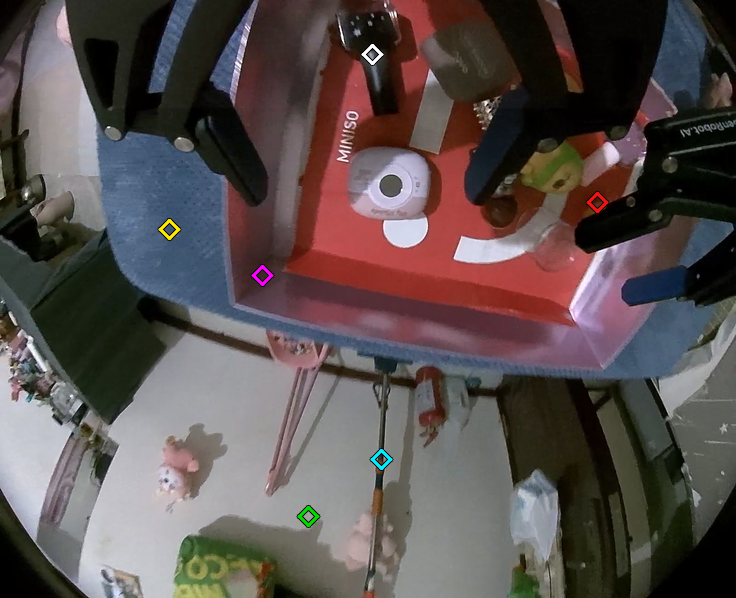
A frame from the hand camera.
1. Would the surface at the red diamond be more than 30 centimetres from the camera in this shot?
No
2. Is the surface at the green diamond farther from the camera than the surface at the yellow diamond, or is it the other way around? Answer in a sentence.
Of the surface at the green diamond and the surface at the yellow diamond, the more distant from the viewpoint is the surface at the green diamond.
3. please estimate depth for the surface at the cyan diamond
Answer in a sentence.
The depth of the surface at the cyan diamond is 86.2 centimetres.
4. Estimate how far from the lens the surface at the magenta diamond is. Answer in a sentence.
The camera depth at the surface at the magenta diamond is 18.4 centimetres.
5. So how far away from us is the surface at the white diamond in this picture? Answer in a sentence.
The distance from the camera to the surface at the white diamond is 12.2 centimetres.
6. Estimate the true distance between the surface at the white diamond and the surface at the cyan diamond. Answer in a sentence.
From the surface at the white diamond to the surface at the cyan diamond it is 107.1 centimetres.
